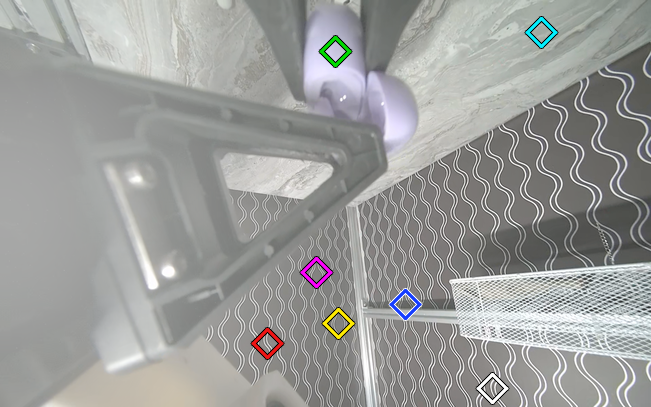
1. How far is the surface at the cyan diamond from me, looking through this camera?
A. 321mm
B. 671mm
A
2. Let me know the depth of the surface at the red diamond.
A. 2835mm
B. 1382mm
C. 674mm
C
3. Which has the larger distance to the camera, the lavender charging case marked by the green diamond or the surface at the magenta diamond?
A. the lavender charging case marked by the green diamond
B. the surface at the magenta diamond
B
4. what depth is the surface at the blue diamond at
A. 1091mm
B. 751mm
B
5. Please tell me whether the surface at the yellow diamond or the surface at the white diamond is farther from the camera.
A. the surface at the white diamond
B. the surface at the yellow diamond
B
